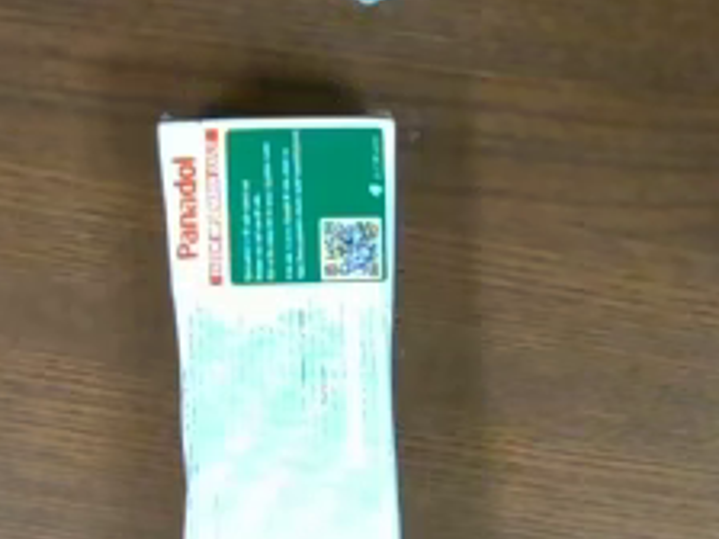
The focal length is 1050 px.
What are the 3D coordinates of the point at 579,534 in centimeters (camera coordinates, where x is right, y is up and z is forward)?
(5.5, -6.7, 25.6)

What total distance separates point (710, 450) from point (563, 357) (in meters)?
0.045

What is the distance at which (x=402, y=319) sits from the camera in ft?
0.837

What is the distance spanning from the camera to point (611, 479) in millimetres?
257

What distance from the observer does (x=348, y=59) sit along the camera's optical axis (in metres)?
0.255

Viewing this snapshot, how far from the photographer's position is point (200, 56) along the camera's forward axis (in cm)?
25.4

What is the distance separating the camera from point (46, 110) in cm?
25.3

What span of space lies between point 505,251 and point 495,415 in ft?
0.133

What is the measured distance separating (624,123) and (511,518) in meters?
0.101

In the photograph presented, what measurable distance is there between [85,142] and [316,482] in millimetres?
99

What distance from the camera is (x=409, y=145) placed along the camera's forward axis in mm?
256

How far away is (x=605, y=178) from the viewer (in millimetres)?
257

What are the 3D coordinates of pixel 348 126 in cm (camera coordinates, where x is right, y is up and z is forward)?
(-0.2, 3.0, 22.8)

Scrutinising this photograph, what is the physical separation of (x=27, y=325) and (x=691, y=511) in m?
0.171

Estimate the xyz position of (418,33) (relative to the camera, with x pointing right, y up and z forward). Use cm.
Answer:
(1.5, 5.6, 25.6)

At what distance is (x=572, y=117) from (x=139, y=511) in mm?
143

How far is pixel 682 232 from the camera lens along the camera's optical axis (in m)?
0.258

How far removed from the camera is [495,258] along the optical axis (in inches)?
10.09
